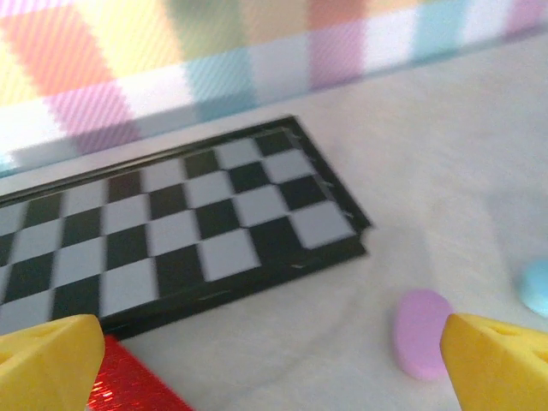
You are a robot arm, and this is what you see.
- the spot at pixel (265,174) compared to the spot at pixel (526,370), nearer: the spot at pixel (526,370)
- the spot at pixel (344,77) compared to the spot at pixel (245,180), nearer: the spot at pixel (245,180)
- the spot at pixel (363,221) compared to the spot at pixel (78,66), nearer: the spot at pixel (363,221)
- 3D distance between the spot at pixel (78,66) and the spot at pixel (109,176): 161 mm
- the spot at pixel (265,174) to the spot at pixel (526,370) straight line: 276 mm
- depth of the spot at pixel (109,176): 349 mm
